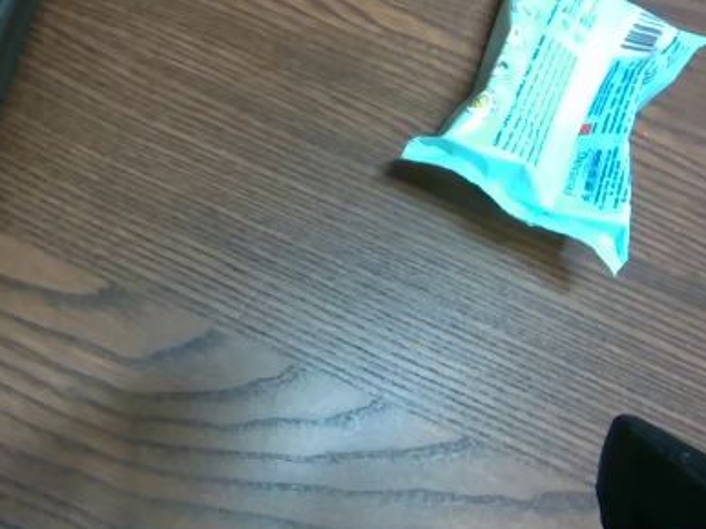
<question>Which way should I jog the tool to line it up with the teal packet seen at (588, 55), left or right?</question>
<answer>right</answer>
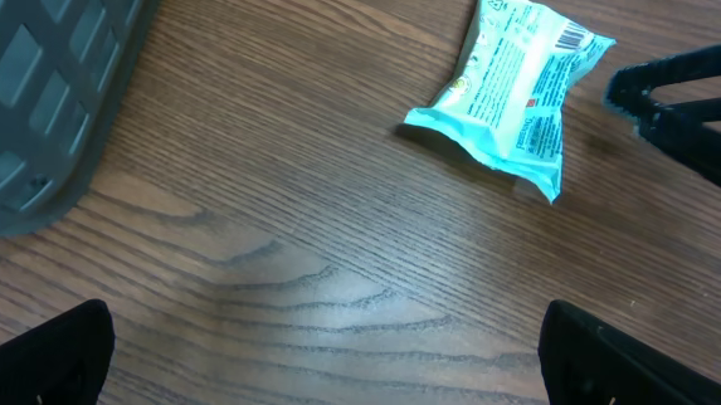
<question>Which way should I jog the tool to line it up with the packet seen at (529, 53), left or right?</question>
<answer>right</answer>
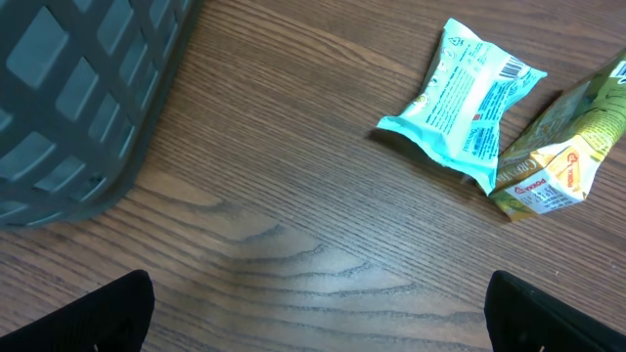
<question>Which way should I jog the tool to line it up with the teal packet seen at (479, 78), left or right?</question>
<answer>right</answer>
